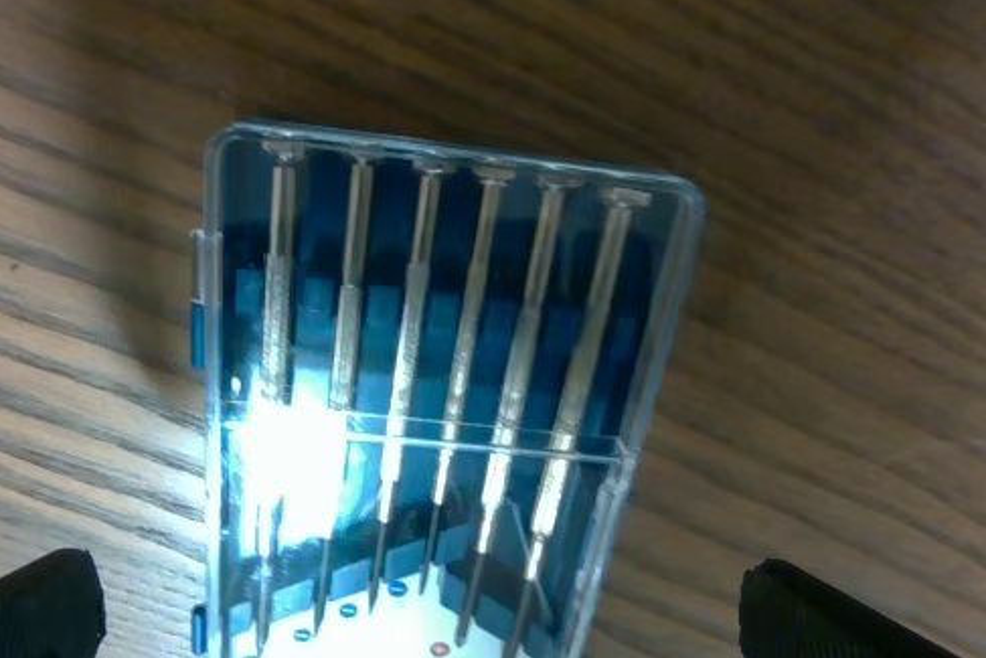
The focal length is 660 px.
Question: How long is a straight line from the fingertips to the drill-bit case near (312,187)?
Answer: 2.4 inches.

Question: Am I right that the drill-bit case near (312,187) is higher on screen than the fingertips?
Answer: Yes.

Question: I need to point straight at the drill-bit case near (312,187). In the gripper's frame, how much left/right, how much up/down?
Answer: Left 0.6 inches and up 2.0 inches.

